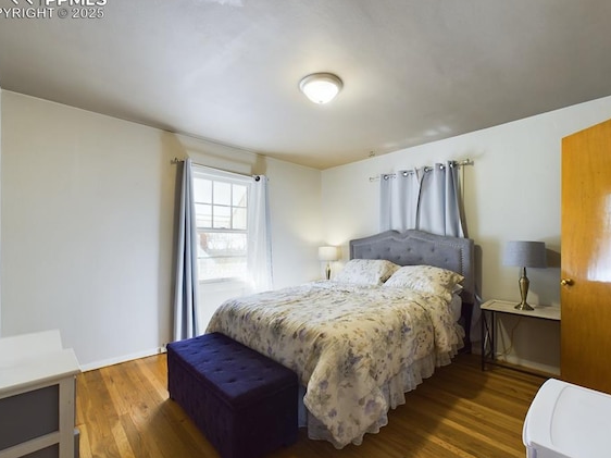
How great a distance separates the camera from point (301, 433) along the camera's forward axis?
1851 millimetres

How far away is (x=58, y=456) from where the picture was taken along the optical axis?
112cm

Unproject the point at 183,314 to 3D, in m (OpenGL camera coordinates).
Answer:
(-1.34, -0.95, -3.28)

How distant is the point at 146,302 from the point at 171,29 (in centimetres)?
255

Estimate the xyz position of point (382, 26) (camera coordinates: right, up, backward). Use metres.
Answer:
(0.44, 1.15, -1.71)

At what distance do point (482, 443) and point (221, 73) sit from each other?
9.75 feet

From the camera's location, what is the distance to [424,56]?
6.41ft

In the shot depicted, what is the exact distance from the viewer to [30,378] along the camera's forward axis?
3.50 ft

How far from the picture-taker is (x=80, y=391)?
7.96 feet

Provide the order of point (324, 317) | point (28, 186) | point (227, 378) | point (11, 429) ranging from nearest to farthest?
point (11, 429), point (227, 378), point (324, 317), point (28, 186)

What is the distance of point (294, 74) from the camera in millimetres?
2207

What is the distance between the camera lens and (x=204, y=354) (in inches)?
81.2

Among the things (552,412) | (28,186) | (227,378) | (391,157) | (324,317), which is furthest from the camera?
(391,157)

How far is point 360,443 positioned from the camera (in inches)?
65.7

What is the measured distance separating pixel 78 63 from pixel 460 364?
13.1 feet

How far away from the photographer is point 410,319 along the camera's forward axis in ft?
7.16

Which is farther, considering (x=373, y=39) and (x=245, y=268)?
(x=245, y=268)

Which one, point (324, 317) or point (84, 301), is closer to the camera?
point (324, 317)

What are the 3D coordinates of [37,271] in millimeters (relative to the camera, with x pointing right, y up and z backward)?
(-2304, -375, -2641)

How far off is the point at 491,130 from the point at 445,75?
1.31 meters

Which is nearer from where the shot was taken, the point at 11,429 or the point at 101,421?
the point at 11,429

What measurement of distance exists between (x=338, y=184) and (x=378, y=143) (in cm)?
118

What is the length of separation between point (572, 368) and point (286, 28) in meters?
3.01
